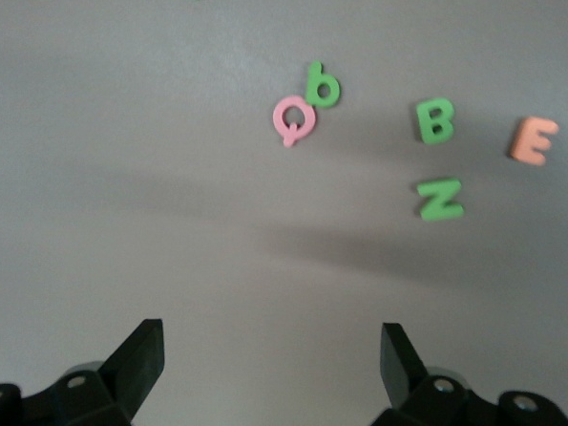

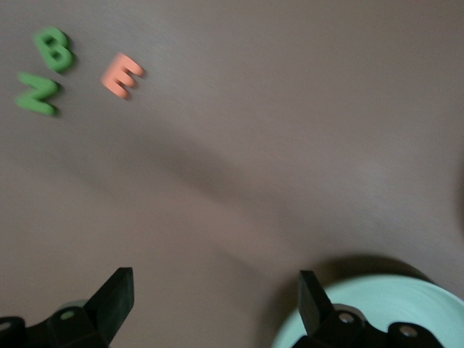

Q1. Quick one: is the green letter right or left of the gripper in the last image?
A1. left

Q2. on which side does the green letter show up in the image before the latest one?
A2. right

